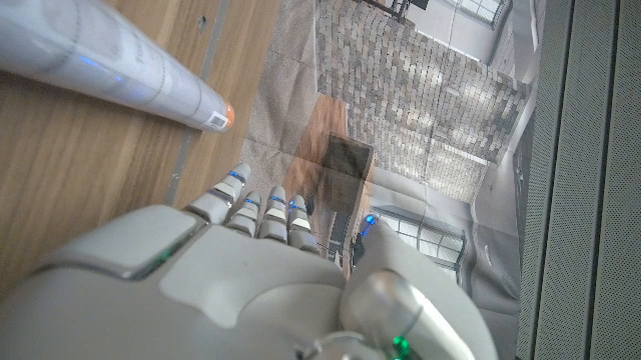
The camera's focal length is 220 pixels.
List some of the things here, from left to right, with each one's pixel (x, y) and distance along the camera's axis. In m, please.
1. white cylindrical container: [88, 47]; 0.079 m
2. grey perforated panel: [556, 29]; 1.327 m

